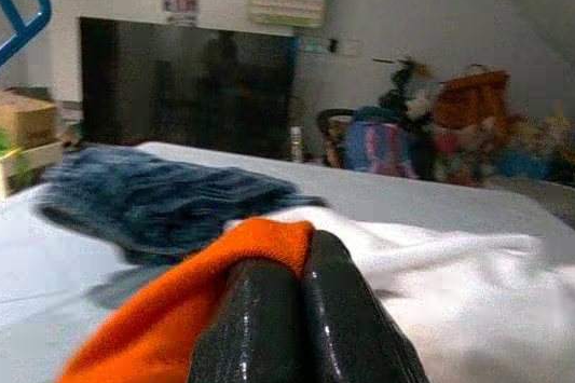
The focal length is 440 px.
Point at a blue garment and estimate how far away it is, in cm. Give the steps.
Position in the image: (162, 209)
Endpoints: (169, 262), (188, 164)
Apparent span = √((188 − 169)² + (262 − 164)²) = 100 px
Actual span ≈ 9.4 cm
Depth = focal length × actual span / apparent span = 440 × 9.4 / 100 = 41.4 cm
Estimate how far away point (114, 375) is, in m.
0.09
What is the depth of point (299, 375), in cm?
6.1
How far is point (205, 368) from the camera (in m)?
0.06
